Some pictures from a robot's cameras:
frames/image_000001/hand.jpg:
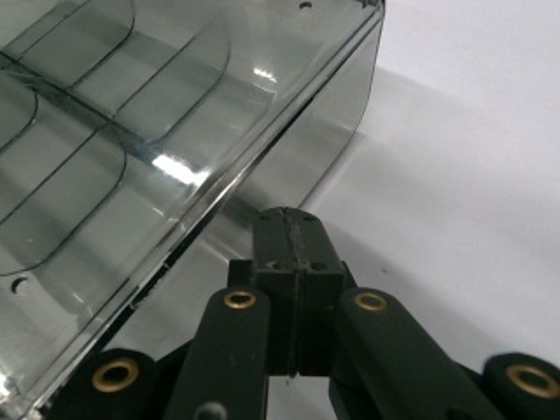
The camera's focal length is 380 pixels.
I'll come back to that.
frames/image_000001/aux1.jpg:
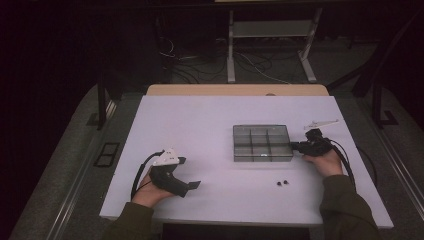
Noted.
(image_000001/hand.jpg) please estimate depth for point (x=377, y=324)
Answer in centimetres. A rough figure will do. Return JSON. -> {"result_cm": 6}
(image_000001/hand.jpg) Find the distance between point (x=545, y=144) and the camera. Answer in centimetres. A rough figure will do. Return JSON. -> {"result_cm": 13}
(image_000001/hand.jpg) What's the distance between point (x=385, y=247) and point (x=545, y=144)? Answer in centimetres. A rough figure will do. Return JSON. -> {"result_cm": 6}
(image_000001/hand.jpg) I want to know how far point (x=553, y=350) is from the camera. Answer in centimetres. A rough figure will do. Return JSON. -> {"result_cm": 10}
